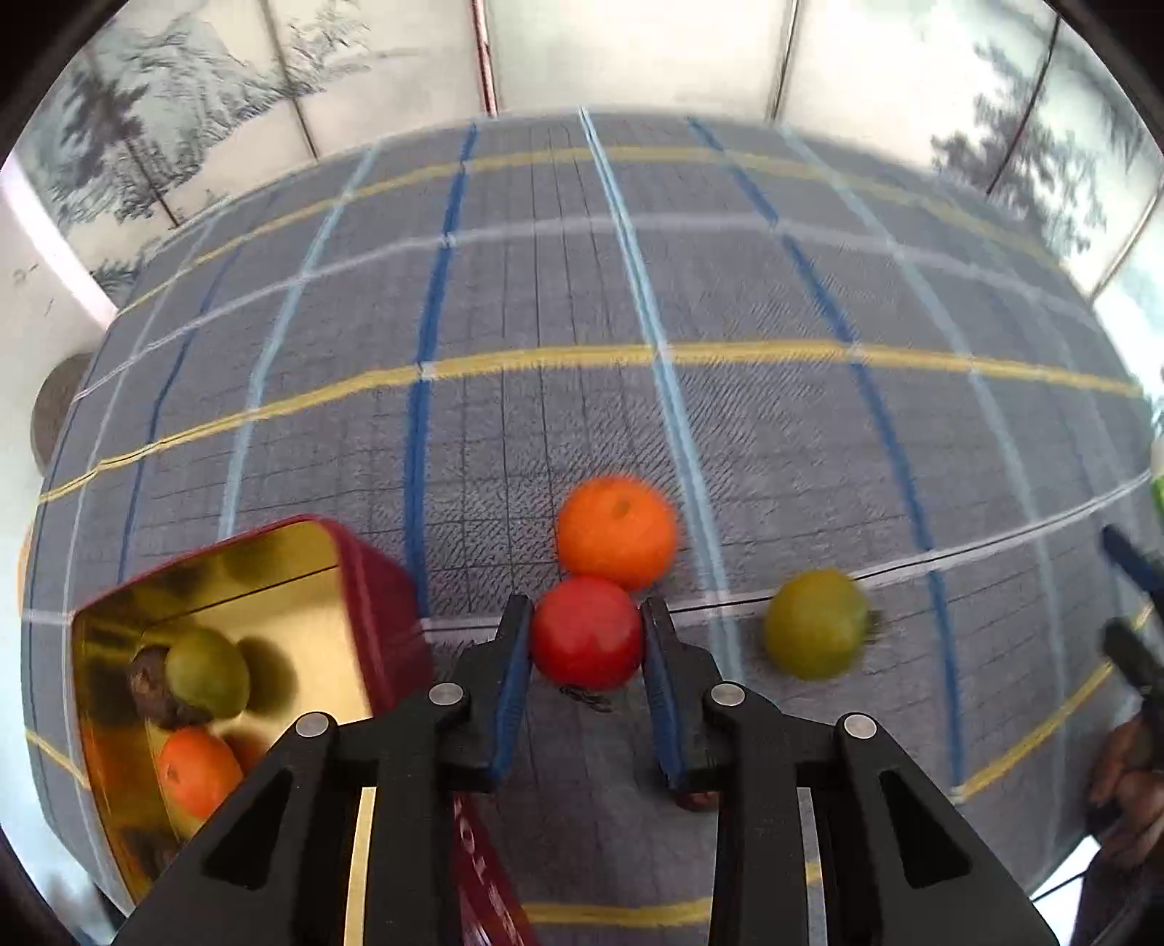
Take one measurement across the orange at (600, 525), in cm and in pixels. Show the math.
Actual size ≈ 3.7 cm
Opposite edges: (558, 514), (677, 546)
Size in the image = √((677 - 558)² + (546 - 514)²) = 123 px
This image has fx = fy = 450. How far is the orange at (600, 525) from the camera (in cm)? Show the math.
Distance = focal length × actual size / size in the image = 450 × 3.7 / 123 = 13.5 cm
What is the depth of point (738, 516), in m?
0.157
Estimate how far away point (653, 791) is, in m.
0.119
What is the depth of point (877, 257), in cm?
22.5
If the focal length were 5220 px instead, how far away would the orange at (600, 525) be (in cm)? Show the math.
Distance = focal length × actual size / size in the image = 5220 × 3.7 / 123 = 157.0 cm
